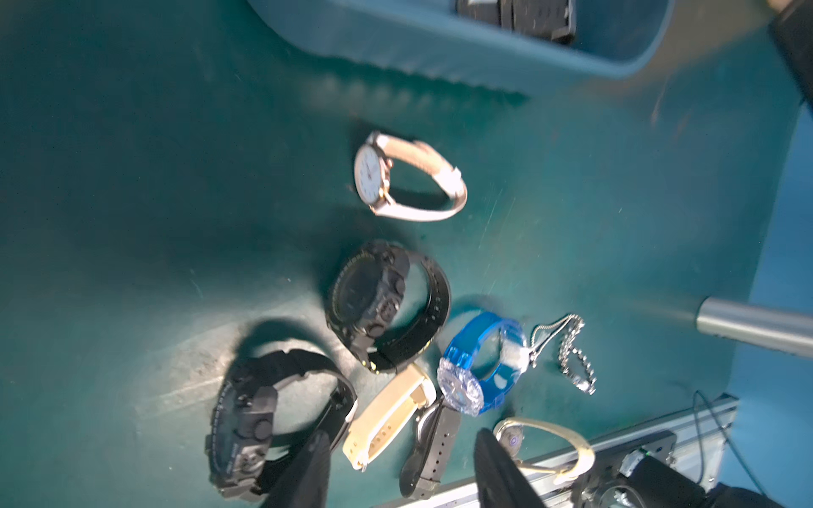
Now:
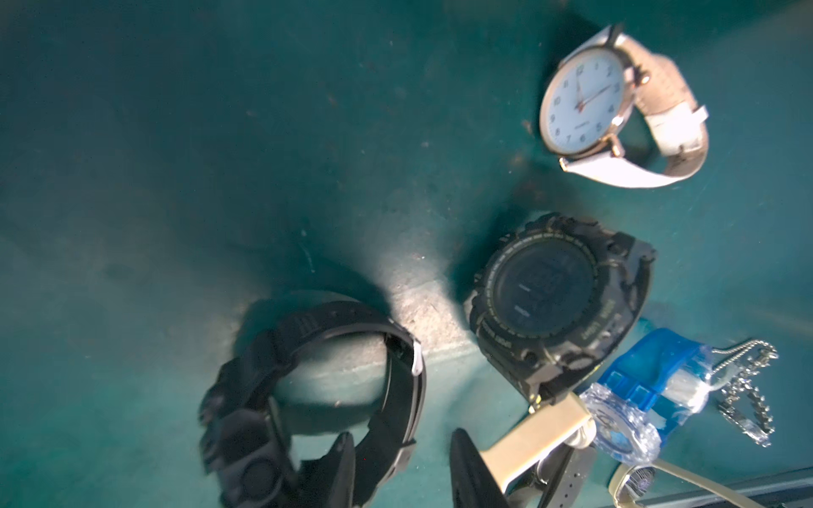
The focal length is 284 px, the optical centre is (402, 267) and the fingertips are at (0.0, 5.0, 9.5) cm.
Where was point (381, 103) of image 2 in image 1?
[240, 183]
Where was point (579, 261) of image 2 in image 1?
[374, 269]
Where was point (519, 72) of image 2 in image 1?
[335, 156]
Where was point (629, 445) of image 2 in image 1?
[465, 398]
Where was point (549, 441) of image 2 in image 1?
[396, 400]
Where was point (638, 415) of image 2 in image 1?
[463, 374]
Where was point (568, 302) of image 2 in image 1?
[368, 294]
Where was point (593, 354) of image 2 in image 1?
[381, 324]
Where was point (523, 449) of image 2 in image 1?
[379, 410]
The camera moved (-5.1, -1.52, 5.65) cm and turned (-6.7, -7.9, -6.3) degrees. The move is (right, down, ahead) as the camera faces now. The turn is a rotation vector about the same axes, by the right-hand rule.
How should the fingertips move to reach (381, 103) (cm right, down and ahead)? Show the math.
Same point in image 1: (240, 183)
Lens distortion: small
With the camera's turn undone = (240, 183) rotated by (6.7, 7.9, 6.3) degrees = (294, 137)
Disparity in x = 294 − 381 = -87 px
Pixels from centre = 294 − 402 = -108 px
Depth = (focal length × move right − pixels from centre × move ahead) ÷ disparity = (284 × (-5.1) − (-108) × 5.65) ÷ (-87) = (-1448.4 − (-610.2)) ÷ (-87) = -838.2 ÷ (-87) = 9.6 cm
Right of the camera ≈ -0.7 cm
Down from the camera ≈ -5.3 cm
Offset = (right, down, depth) − fingertips = (-0.7, -5.3, 9.6) − (0.0, 5.0, 9.5) = (-0.7, -10.3, 0.1) cm
Is that point where the fingertips would close? no
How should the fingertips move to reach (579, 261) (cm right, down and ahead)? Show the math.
Same point in image 1: (374, 269)
Lens distortion: small
With the camera's turn undone = (374, 269) rotated by (6.7, 7.9, 6.3) degrees = (415, 235)
Disparity in x = 415 − 579 = -164 px
Pixels from centre = 415 − 402 = 13 px
Depth = (focal length × move right − pixels from centre × move ahead) ÷ disparity = (284 × (-5.1) − 13 × 5.65) ÷ (-164) = (-1448.4 − 73.45) ÷ (-164) = -1521.85 ÷ (-164) = 9.3 cm
Right of the camera = (x − centre x) × depth ÷ focal length = (579 − 402) × 9.3 ÷ 284 = 5.8 cm
Down from the camera = (y − centre y) × depth ÷ focal length = (261 − 267) × 9.3 ÷ 284 = -0.2 cm
Offset = (right, down, depth) − fingertips = (5.8, -0.2, 9.3) − (0.0, 5.0, 9.5) = (5.8, -5.2, -0.2) cm
Is that point where the fingertips would close? no
